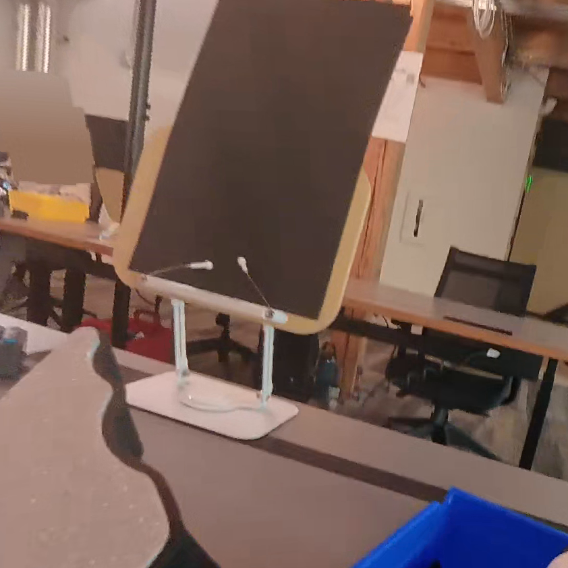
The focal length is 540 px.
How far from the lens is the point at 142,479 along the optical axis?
8.2cm

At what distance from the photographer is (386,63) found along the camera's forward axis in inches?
29.12

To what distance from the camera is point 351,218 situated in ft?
2.317

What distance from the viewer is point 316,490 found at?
587 millimetres

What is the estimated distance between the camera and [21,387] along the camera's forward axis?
107 mm

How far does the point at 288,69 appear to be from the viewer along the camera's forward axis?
794 millimetres

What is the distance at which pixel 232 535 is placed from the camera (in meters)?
0.492

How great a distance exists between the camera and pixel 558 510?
59.6 centimetres
